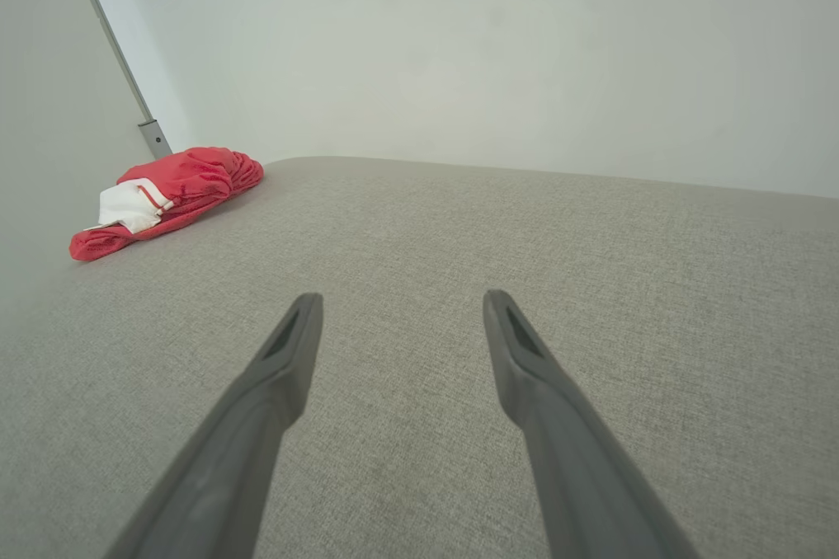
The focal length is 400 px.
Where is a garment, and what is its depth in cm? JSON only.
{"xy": [166, 195], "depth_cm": 40.7}
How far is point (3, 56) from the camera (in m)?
0.753
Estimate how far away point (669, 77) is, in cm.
44.4
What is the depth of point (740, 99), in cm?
41.9
